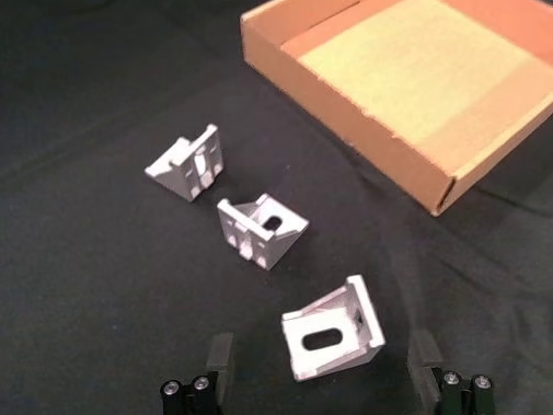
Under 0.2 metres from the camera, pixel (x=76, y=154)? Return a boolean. false
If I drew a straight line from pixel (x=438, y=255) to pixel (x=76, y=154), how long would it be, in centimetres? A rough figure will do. Just about 25 centimetres.
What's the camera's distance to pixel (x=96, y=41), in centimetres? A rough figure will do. Around 36 centimetres.
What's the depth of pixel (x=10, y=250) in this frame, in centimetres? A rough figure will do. Somewhere near 26 centimetres.
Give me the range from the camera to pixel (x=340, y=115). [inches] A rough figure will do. Around 12 inches.
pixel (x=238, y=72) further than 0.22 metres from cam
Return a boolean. true
